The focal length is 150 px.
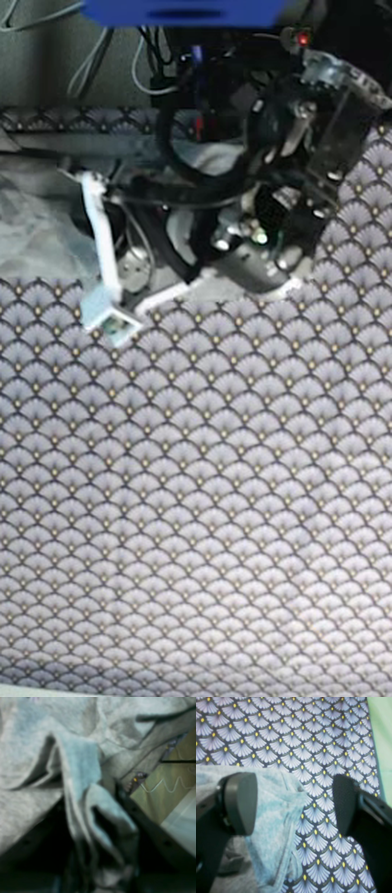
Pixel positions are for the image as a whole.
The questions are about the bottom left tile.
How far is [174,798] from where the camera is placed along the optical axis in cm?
154.9

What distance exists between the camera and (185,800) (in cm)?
158.5

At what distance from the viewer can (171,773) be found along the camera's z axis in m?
1.441

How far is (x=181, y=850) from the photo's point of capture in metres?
0.061

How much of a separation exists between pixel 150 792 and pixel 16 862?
139.9 centimetres

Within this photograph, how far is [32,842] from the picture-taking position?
0.064 m

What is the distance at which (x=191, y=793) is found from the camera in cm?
162.1

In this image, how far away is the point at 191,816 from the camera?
1.442 metres

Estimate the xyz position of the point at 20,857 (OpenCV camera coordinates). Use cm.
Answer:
(-3.0, 2.4, 5.7)

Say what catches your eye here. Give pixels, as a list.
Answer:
- T-shirt (85, 778)

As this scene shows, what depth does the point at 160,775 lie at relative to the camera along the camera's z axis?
1.377 meters

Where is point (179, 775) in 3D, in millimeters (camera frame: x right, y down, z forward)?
(820, -202, 1505)
